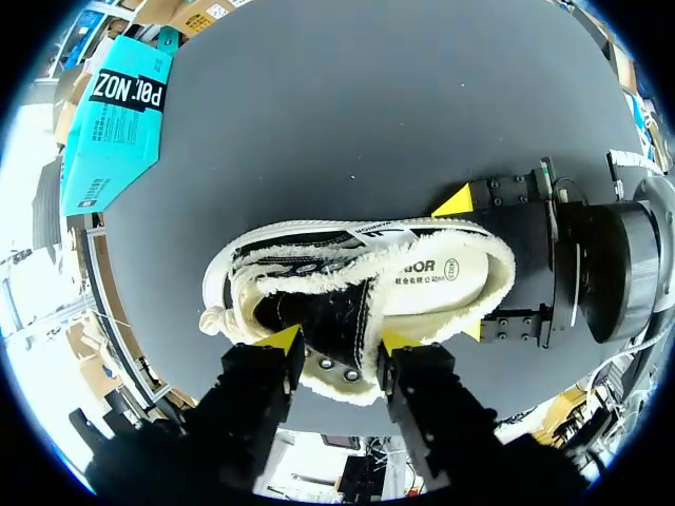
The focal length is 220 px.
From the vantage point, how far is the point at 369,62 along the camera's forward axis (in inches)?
6.07

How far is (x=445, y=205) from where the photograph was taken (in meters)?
0.15

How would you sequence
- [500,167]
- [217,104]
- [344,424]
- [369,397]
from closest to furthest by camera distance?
[369,397]
[500,167]
[217,104]
[344,424]

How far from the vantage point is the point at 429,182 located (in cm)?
16.5

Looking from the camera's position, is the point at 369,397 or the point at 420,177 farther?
the point at 420,177

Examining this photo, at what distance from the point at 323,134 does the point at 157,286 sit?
34.1 cm

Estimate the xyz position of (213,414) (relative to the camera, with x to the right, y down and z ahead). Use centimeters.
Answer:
(-4.0, 5.3, 4.7)

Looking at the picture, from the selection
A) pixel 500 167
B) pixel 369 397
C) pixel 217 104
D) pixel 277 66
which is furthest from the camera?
pixel 217 104

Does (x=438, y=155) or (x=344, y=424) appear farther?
(x=344, y=424)

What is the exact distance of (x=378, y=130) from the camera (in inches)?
6.55

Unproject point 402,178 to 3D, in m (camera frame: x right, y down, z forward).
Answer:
(0.051, -0.056, 0.170)

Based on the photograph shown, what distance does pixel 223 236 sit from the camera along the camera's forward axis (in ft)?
0.72

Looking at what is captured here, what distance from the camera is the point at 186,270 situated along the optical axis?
0.799 feet

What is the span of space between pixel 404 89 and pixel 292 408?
1.305 ft

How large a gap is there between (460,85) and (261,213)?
22.6 centimetres

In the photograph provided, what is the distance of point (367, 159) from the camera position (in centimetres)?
17.3

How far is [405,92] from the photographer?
15.4cm

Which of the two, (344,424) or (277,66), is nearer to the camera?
(277,66)

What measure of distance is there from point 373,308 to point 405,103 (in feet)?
0.55

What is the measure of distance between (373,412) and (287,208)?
260mm

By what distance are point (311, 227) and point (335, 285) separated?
0.273ft

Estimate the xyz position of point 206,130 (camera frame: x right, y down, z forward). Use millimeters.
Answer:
(-159, -140, 203)

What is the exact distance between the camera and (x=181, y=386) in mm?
331
